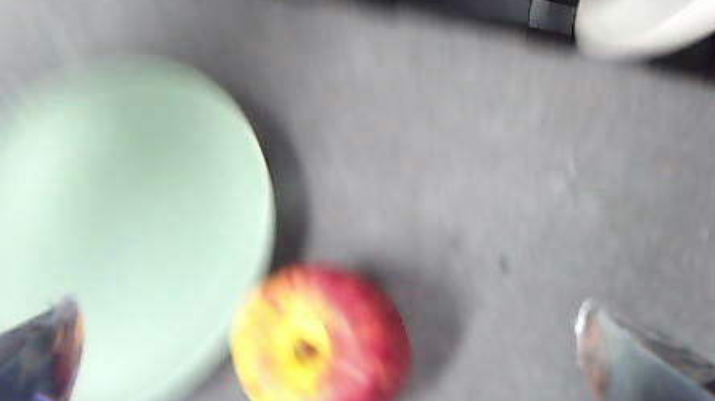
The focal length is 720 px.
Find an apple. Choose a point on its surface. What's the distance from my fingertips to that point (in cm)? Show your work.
Where the fingertips would meet: pixel (334, 321), depth ~ 13.4 cm
Apple: pixel (319, 350), depth ~ 28.2 cm
Forward = object depth - fingertip depth = 28.2 - 13.4 = 14.8 cm
Right of the fingertips ~ -0.6 cm
Down from the fingertips ~ 4.0 cm
Total distance = sqrt(forward**2 + right**2 + down**2) = sqrt(14.8**2 + (-0.6)**2 + 4.0**2) = 15.3 cm
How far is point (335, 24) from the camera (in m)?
0.42
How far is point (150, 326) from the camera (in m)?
0.37
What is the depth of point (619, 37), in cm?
29.9
